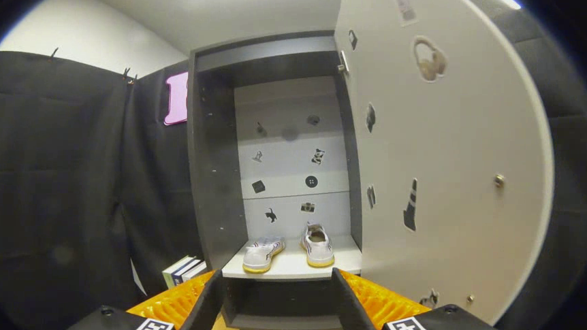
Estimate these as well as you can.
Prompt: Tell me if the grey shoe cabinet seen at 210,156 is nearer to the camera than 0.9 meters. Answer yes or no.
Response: Yes.

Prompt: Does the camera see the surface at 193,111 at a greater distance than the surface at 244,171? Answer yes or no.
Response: No.

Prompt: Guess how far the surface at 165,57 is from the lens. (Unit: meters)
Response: 1.88 meters.

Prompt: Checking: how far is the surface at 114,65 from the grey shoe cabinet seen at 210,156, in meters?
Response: 1.60 meters.

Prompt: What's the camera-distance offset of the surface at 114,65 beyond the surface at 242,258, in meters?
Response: 0.62 meters.

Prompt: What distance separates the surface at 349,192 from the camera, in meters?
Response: 0.66 meters.

